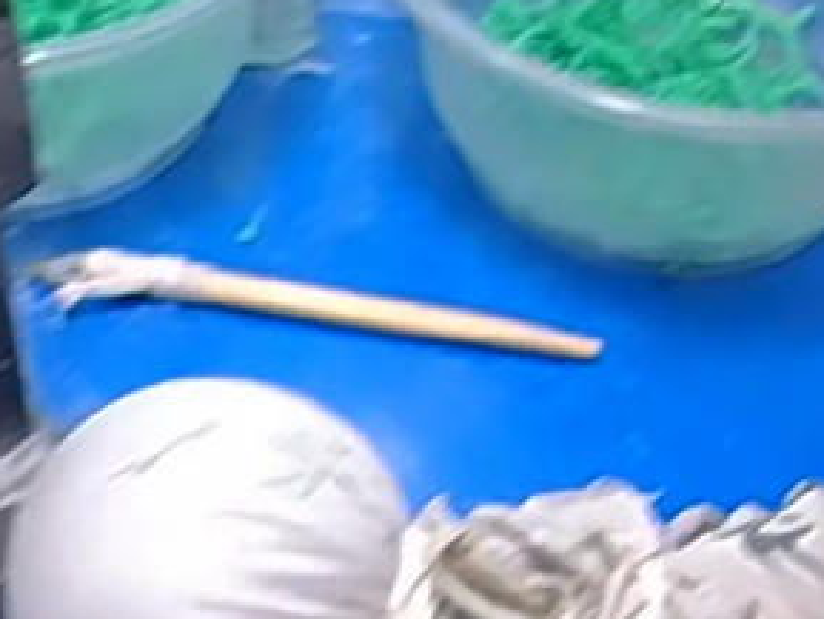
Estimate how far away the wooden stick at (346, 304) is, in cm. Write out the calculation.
Endpoints: (41, 280), (601, 339)
Real size ≈ 11.4 cm
Size in the image = sqrt((601 - 41)^2 + (339 - 280)^2) = 563 px
Focal length ≈ 1600 px
Distance from the camera = focal length * real size / size in the image = 1600 * 11.4 / 563 = 32.4 cm
